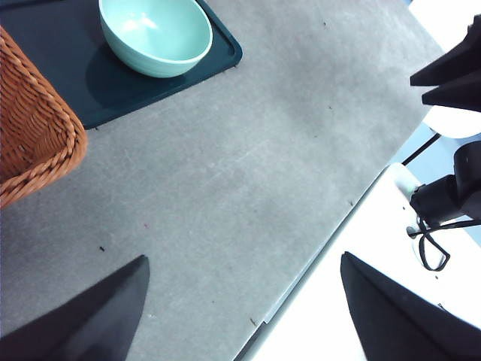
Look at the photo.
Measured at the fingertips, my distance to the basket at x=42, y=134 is 23.8cm.
